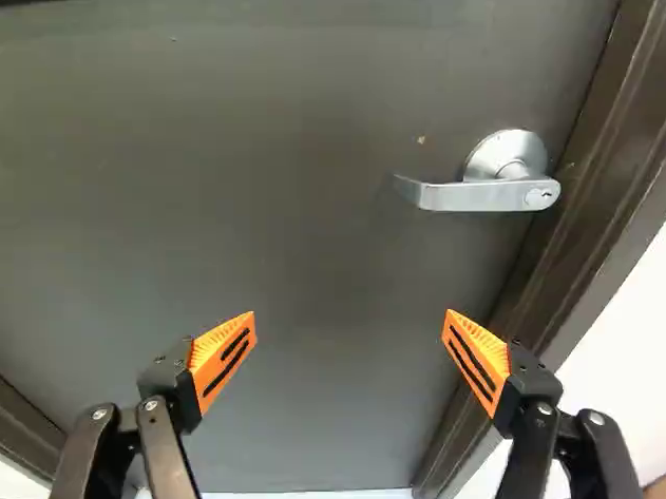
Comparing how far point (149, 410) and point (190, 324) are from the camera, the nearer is point (149, 410).
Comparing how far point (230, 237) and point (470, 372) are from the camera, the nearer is point (470, 372).
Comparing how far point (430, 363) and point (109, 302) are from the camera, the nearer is point (109, 302).
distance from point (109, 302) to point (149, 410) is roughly 369 mm
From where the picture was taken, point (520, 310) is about 324 mm away.
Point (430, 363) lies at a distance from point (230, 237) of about 393 mm.
